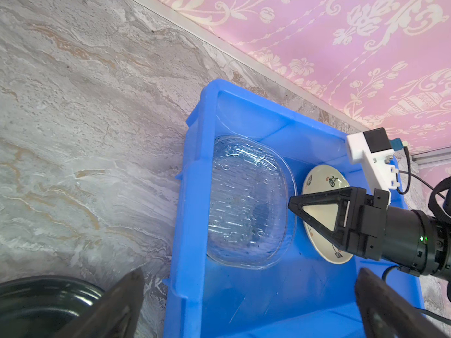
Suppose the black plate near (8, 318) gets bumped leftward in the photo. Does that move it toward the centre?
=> No
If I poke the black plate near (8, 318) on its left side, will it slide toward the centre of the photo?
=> Yes
